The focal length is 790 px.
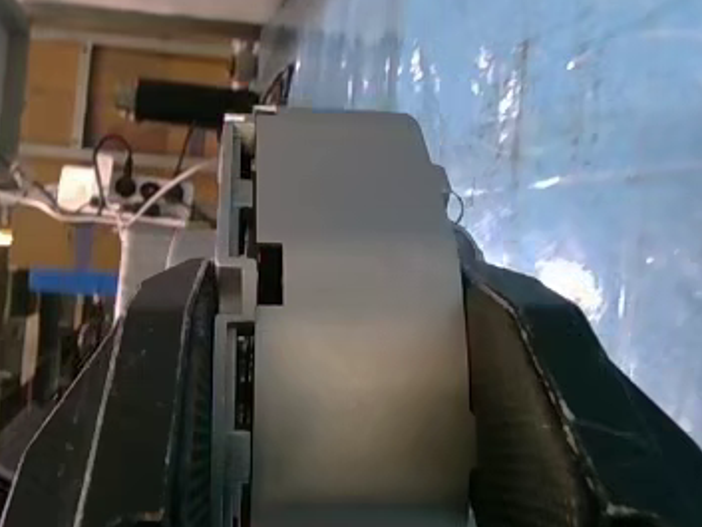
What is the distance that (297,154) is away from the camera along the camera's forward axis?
0.10 meters

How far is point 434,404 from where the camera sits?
0.271 feet

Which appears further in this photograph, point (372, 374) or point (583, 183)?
point (583, 183)

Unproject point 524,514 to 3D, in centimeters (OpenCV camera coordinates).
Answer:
(1.5, 2.2, 7.3)

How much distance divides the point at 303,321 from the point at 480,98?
264mm

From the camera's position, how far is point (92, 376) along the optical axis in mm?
69

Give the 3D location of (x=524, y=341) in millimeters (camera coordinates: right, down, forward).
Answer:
(16, 7, 76)

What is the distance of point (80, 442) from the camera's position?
64mm

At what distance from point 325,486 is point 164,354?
0.86 inches

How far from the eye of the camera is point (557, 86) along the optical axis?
26.3 centimetres

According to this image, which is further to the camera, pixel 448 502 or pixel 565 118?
pixel 565 118

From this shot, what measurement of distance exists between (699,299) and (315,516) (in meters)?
0.14

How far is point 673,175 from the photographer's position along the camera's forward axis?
0.657ft

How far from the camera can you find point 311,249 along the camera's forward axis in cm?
8.8

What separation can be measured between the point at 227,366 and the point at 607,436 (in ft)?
0.12

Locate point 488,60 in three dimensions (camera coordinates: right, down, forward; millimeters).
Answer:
(55, -82, 323)

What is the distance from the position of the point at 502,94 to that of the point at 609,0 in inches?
2.88

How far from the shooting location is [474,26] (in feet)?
1.12

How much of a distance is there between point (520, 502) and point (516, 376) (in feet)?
0.04

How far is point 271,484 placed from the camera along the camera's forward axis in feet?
0.26
